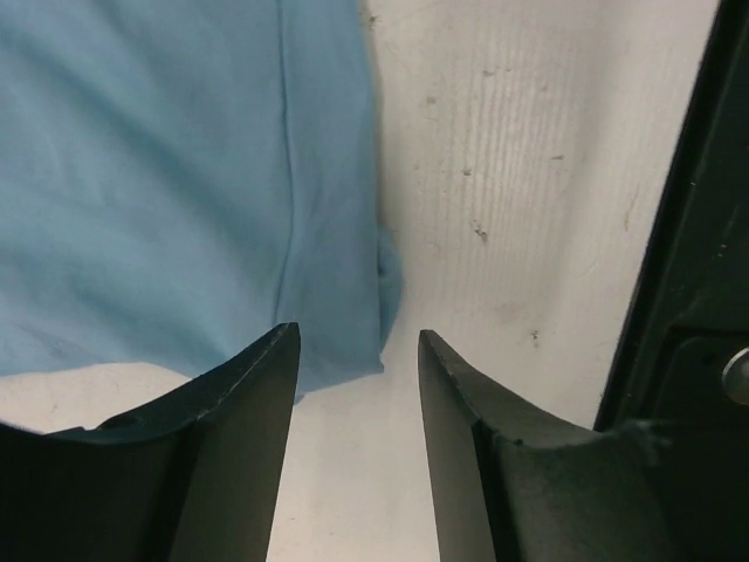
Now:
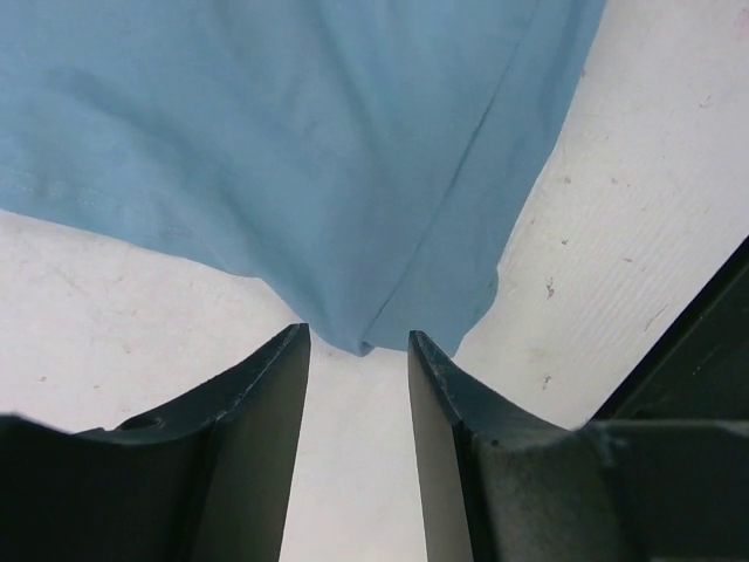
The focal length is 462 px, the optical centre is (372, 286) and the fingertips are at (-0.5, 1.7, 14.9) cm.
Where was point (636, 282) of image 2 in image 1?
[582, 178]
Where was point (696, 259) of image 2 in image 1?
[648, 114]
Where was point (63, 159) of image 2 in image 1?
out of view
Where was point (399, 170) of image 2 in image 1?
[235, 186]
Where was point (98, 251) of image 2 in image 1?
[22, 388]
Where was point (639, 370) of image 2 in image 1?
[646, 278]
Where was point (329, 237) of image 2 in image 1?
[203, 288]
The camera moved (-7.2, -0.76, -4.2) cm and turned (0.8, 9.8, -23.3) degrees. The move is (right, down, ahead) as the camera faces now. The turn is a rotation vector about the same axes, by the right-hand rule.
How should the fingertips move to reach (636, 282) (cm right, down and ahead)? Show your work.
Match in image 1: (582, 178)
Lens distortion: small
With the camera's turn undone = (582, 178) rotated by (-0.8, -9.8, 23.3) degrees = (516, 262)
Shift in x = 516 − 636 = -120 px
Pixels from centre = 516 − 372 = 144 px
Depth = (focal length × move right − pixels from centre × move ahead) ÷ shift = (462 × (-7.2) − 144 × (-4.2)) ÷ (-120) = (-3326.4 − (-604.8)) ÷ (-120) = -2721.6 ÷ (-120) = 22.7 cm
Right of the camera = (x − centre x) × depth ÷ focal length = (636 − 372) × 22.7 ÷ 462 = 13.0 cm
Down from the camera = (y − centre y) × depth ÷ focal length = (282 − 286) × 22.7 ÷ 462 = -0.2 cm
From the fingertips = (right, down, depth) − fingertips = (13.0, -0.2, 22.7) − (-0.5, 1.7, 14.9) = (13.5, -1.9, 7.8) cm
Would closing now pinch that exact spot? no
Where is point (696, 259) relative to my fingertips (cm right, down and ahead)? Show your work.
Match in image 1: (648, 114)
Lens distortion: small
With the camera's turn undone = (648, 114) rotated by (-0.8, -9.8, 23.3) degrees = (589, 233)
Shift in x = 589 − 696 = -107 px
Pixels from centre = 589 − 372 = 217 px
Depth = (focal length × move right − pixels from centre × move ahead) ÷ shift = (462 × (-7.2) − 217 × (-4.2)) ÷ (-107) = (-3326.4 − (-911.4)) ÷ (-107) = -2415 ÷ (-107) = 22.6 cm
Right of the camera ≈ 16.1 cm
Down from the camera ≈ -1.3 cm
From the fingertips = (right, down, depth) − fingertips = (16.1, -1.3, 22.6) − (-0.5, 1.7, 14.9) = (16.6, -3.0, 7.7) cm
Would closing now pinch that exact spot? no
